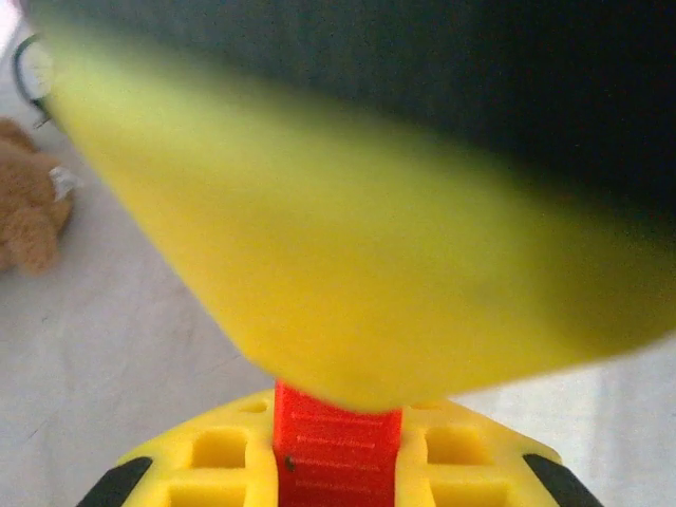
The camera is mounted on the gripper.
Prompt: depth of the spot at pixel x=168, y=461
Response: 62 millimetres.

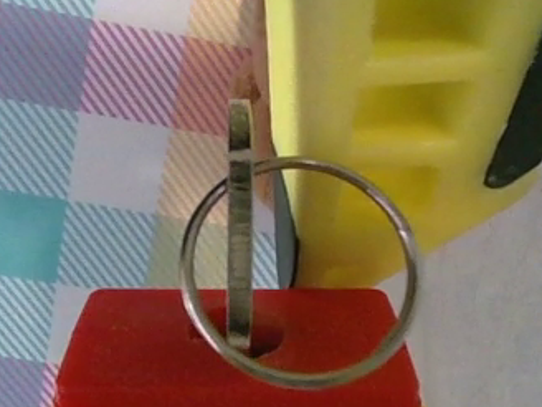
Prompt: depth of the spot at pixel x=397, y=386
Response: 66 millimetres.

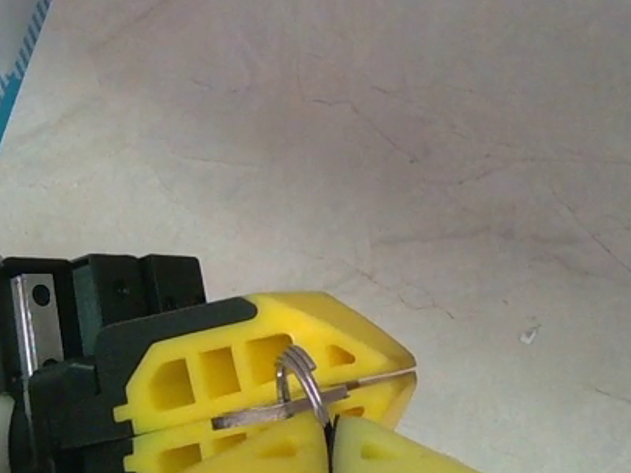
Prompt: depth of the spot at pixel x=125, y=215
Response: 456 millimetres.

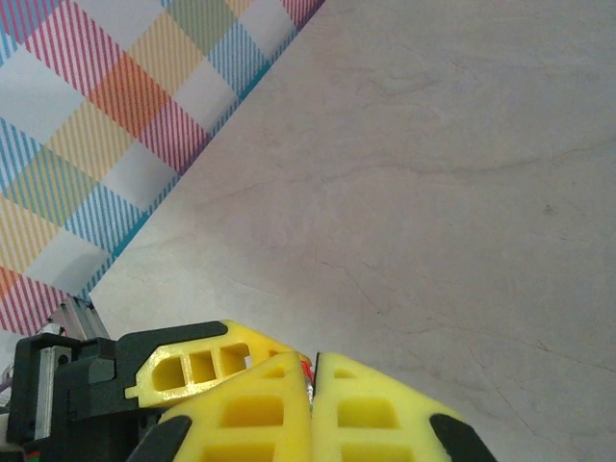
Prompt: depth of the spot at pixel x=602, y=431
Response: 206 millimetres.

